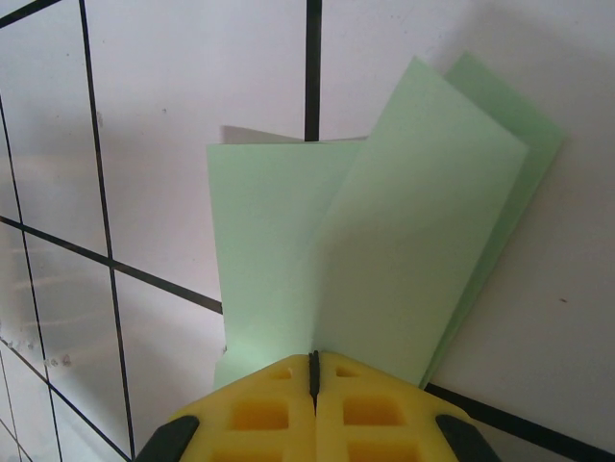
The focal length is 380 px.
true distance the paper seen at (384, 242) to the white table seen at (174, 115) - 7 cm.
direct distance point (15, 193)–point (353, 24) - 22 cm.
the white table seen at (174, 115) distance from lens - 11 cm.
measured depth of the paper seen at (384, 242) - 8 cm.
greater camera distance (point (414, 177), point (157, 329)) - Point (157, 329).
